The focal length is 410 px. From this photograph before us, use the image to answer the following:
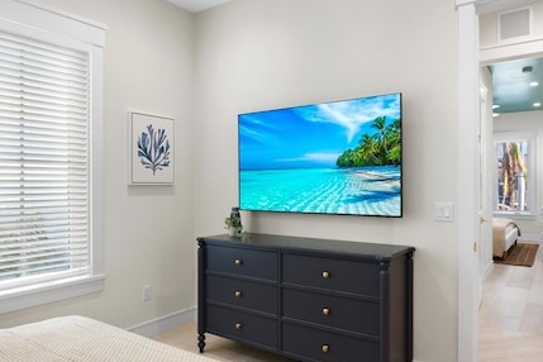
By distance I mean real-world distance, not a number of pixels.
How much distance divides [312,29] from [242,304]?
6.86ft

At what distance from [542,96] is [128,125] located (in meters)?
6.91

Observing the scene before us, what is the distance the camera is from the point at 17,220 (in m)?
2.77

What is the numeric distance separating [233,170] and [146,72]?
1.06 m

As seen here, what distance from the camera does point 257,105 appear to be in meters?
3.45

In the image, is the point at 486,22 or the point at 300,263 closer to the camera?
the point at 300,263

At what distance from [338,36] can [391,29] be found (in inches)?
16.1

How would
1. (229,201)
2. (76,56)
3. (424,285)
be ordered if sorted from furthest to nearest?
(229,201)
(76,56)
(424,285)

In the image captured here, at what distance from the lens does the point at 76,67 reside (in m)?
3.10

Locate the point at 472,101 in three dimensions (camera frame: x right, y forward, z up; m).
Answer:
(1.20, 2.39, 0.47)

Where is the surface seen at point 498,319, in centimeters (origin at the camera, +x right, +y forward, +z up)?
(213, 369, -130)

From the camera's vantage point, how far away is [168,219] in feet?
12.1

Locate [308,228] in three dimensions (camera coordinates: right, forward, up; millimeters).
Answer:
(286, 3130, -365)

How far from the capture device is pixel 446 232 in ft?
8.18

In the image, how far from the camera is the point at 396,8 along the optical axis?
272 cm

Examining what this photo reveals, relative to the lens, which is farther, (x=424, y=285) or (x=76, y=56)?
(x=76, y=56)

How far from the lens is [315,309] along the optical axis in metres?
2.54

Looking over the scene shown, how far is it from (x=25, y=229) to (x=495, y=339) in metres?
3.59

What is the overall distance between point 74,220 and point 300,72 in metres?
1.98

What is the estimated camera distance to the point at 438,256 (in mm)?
2518

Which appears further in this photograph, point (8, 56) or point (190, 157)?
point (190, 157)

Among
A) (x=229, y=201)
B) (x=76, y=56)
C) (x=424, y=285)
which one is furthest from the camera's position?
(x=229, y=201)

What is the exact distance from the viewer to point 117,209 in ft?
10.8
